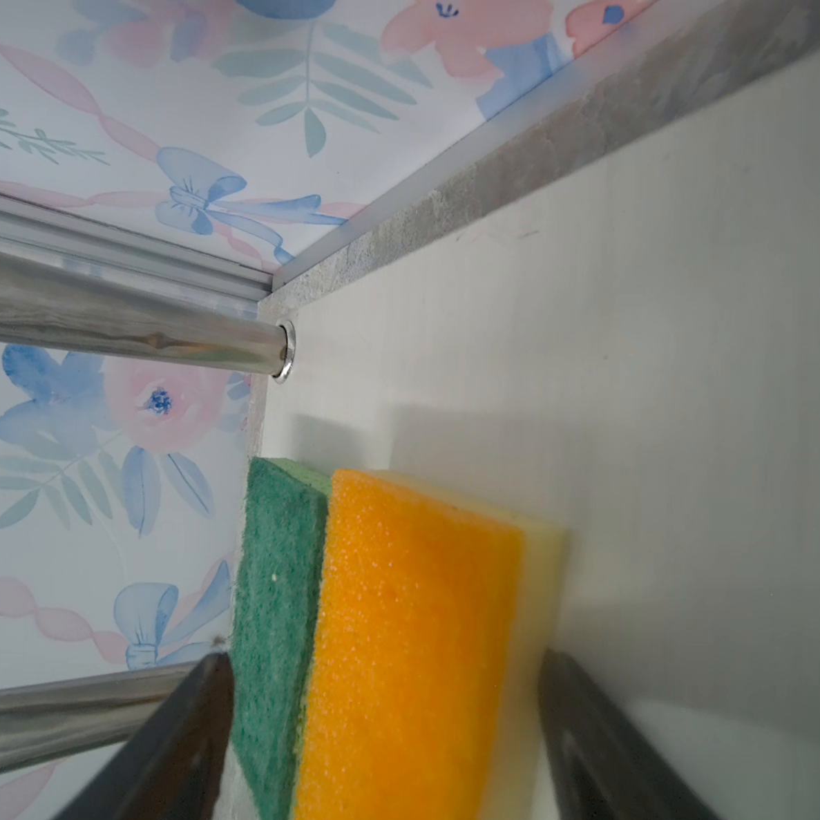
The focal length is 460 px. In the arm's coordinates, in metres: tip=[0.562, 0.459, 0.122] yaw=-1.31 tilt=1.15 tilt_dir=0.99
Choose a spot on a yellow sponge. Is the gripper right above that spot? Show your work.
Yellow sponge: at (441, 571)
Spot straight below the gripper: (416, 673)
Offset right in the picture ≈ 0.010 m
Offset up in the picture ≈ 0.019 m
Picture right, in the arm's axes = (cos(yaw), sin(yaw)) = (cos(-1.31), sin(-1.31)) = (0.258, -0.966)
Picture up, in the arm's axes = (-sin(yaw), cos(yaw)) = (0.966, 0.258)
Move = offset right × picture right + offset up × picture up = 0.010 × (0.258, -0.966) + 0.019 × (0.966, 0.258) = (0.021, -0.005) m
Target = tip + move = (0.562, 0.459) + (0.021, -0.005) = (0.583, 0.454) m
Distance to move = √(0.021² + (-0.005)²) = 0.022 m
Lined up (within 0.02 m)? 0.022 ≥ 0.02, so no
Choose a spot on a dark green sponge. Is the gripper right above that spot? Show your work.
Dark green sponge: at (275, 608)
Spot straight below the gripper: (416, 673)
Offset right in the picture ≈ -0.090 m
Offset up in the picture ≈ 0.005 m
Picture right, in the arm's axes = (cos(yaw), sin(yaw)) = (cos(-1.31), sin(-1.31)) = (0.258, -0.966)
Picture up, in the arm's axes = (-sin(yaw), cos(yaw)) = (0.966, 0.258)
Move = offset right × picture right + offset up × picture up = -0.090 × (0.258, -0.966) + 0.005 × (0.966, 0.258) = (-0.018, 0.088) m
Target = tip + move = (0.562, 0.459) + (-0.018, 0.088) = (0.544, 0.547) m
Distance to move = √((-0.018)² + 0.088²) = 0.090 m
Lined up (within 0.02 m)? 0.090 ≥ 0.02, so no
